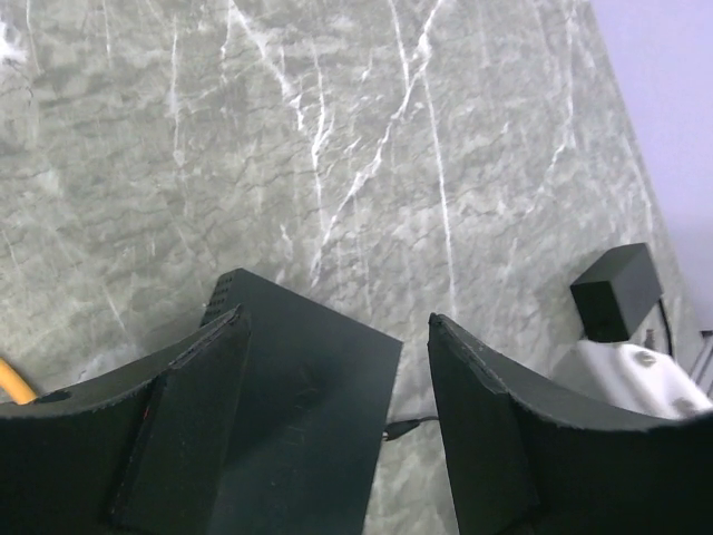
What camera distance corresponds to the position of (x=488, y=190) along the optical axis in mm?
347

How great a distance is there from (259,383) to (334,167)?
0.136 metres

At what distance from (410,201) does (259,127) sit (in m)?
0.110

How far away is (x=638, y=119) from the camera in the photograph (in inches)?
22.43

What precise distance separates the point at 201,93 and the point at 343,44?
0.110 metres

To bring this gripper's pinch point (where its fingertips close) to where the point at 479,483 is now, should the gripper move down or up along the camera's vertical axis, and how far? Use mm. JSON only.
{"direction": "down", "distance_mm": 27}

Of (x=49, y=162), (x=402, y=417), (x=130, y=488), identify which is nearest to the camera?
(x=130, y=488)

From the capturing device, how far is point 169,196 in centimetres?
19.9

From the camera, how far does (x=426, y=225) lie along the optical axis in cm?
29.7

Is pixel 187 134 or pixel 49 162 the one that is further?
pixel 187 134

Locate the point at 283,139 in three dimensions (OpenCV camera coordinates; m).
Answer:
(-0.040, -0.072, 0.241)

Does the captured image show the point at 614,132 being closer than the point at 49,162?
No

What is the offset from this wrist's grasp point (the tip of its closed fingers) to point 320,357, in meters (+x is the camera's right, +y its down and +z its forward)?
(-0.010, 0.023, 0.053)

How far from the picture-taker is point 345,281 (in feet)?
0.821

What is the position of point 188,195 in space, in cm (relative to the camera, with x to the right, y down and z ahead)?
(-7.8, -3.5, 20.5)

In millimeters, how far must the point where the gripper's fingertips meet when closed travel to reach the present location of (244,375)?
54

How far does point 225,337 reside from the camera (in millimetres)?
123

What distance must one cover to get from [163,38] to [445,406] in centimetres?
21.1

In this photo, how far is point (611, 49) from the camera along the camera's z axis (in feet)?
1.851

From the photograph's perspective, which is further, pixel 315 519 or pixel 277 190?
pixel 277 190

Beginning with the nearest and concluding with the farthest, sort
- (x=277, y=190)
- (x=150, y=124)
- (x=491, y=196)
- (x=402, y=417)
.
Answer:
(x=150, y=124), (x=277, y=190), (x=402, y=417), (x=491, y=196)

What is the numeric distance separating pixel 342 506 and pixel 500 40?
402 millimetres

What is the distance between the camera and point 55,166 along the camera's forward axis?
17.4 cm

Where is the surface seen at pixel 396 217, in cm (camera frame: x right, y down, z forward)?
(2.6, -3.4, 28.1)

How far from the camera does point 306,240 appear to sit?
23.9 cm

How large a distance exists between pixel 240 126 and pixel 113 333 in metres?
0.119

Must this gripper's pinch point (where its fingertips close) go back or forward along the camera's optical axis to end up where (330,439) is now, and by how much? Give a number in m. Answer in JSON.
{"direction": "forward", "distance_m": 0.049}
